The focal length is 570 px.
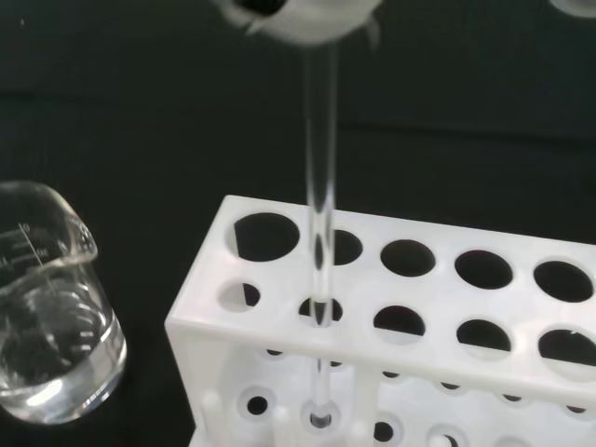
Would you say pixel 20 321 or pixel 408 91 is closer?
pixel 20 321

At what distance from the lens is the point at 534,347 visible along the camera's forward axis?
0.192m

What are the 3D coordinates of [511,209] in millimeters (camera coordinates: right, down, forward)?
(135, -10, 367)

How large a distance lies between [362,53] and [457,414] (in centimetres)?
34.6

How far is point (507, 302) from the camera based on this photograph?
0.674 feet

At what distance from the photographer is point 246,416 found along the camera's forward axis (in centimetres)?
26.6

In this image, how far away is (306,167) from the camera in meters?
0.401

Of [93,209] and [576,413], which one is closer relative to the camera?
[576,413]

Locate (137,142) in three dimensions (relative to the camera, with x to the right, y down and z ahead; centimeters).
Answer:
(-12.2, -6.1, 42.7)

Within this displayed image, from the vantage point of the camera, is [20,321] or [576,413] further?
[576,413]

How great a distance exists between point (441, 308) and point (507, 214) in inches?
7.16

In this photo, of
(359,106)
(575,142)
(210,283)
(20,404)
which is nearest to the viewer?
(210,283)

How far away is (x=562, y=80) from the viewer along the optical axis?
0.471 metres

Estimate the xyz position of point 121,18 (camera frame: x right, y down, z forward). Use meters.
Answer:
(-0.179, -0.206, 0.573)

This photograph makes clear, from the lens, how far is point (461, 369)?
18.8 cm

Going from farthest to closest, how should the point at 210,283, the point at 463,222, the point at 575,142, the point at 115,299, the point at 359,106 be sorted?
the point at 359,106, the point at 575,142, the point at 463,222, the point at 115,299, the point at 210,283

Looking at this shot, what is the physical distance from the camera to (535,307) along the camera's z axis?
0.665 feet

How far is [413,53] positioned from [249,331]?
38.1 cm

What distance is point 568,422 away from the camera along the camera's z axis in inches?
10.22

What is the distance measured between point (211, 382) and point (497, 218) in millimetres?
217

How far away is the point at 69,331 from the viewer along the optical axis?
0.849ft

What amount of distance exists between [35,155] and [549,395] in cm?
37.6
